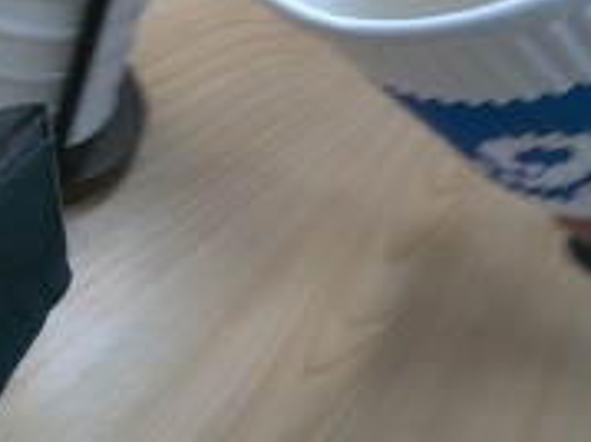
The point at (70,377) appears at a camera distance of 19.6 cm.
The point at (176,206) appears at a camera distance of 25.5 cm.
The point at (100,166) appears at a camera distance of 23.7 cm.
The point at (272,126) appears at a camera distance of 31.1 cm.
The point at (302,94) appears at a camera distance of 34.0 cm.
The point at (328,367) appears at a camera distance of 23.5 cm.
